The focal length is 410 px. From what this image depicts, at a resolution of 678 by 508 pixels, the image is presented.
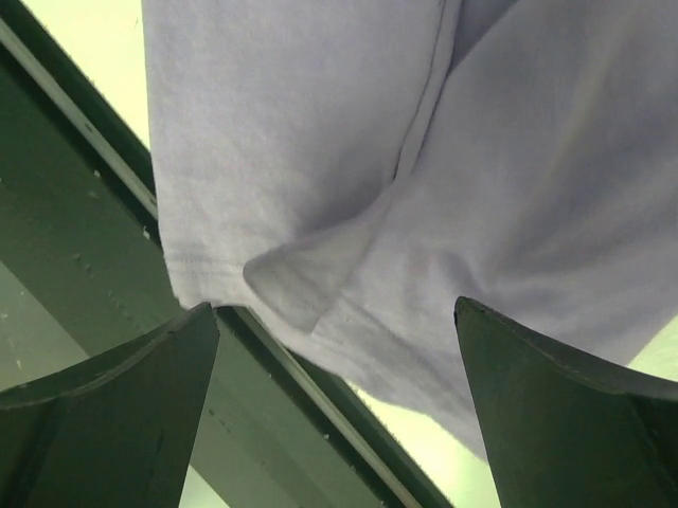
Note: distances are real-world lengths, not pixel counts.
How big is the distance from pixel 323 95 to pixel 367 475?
0.205 m

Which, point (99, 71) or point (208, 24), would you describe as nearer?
point (208, 24)

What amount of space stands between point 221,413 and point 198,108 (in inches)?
7.12

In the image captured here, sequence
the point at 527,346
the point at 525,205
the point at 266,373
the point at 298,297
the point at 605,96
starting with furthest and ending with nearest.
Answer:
the point at 266,373, the point at 298,297, the point at 525,205, the point at 605,96, the point at 527,346

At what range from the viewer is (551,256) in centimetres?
14.5

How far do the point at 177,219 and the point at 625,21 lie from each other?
0.187 m

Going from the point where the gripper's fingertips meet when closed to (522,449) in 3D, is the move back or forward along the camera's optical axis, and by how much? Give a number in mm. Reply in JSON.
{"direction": "back", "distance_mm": 52}

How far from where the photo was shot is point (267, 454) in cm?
25.8

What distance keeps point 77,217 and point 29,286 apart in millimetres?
90

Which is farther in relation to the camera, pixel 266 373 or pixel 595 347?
pixel 266 373

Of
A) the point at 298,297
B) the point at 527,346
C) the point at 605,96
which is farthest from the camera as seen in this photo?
the point at 298,297

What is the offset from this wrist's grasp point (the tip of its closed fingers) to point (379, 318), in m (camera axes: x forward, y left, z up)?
(0.035, -0.019, -0.008)

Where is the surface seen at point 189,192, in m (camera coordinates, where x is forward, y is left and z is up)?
(0.194, 0.071, 0.032)

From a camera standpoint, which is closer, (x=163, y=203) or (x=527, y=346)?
(x=527, y=346)

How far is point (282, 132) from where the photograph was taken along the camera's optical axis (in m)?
0.163

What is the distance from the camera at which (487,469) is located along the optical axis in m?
0.200

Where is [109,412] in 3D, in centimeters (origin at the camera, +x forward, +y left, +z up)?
(8.0, 4.5, -3.0)

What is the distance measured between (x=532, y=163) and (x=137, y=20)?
163mm

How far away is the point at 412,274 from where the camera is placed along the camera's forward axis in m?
0.169

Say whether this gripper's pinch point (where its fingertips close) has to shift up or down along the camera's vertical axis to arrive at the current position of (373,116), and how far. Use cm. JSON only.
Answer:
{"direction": "up", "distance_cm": 6.9}

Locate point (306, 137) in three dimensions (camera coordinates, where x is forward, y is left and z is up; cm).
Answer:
(16.0, 1.3, 4.8)

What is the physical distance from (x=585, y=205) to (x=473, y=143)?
42 mm

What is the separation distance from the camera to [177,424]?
11.2cm

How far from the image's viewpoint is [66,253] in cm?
24.8

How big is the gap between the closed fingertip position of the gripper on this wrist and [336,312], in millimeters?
41

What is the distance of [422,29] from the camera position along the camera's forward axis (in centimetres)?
13.0

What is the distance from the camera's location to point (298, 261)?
0.177 m
